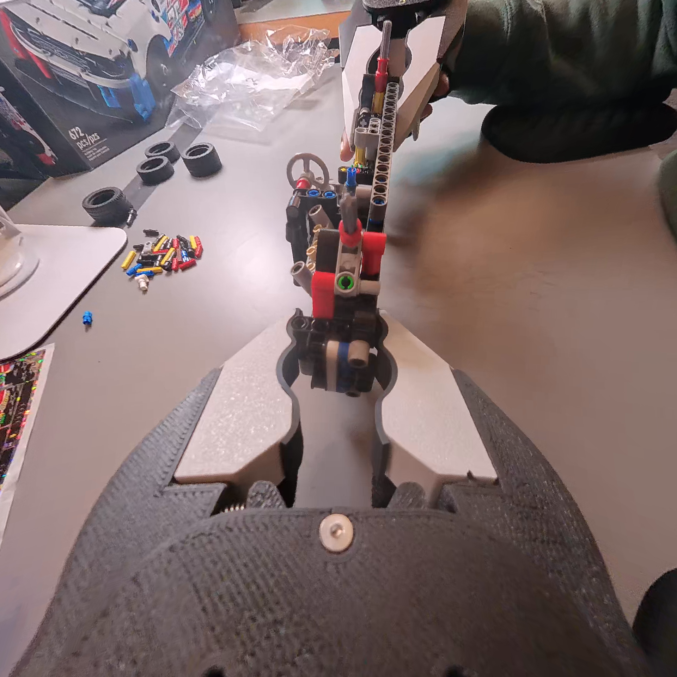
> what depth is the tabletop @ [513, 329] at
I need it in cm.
~20.0 centimeters
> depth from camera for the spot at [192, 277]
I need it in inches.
~10.4 inches
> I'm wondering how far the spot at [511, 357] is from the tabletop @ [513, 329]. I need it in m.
~0.023 meters
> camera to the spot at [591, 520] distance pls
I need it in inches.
~5.4 inches
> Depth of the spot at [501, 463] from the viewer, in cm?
~6.6 centimeters
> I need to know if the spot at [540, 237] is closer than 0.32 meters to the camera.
yes
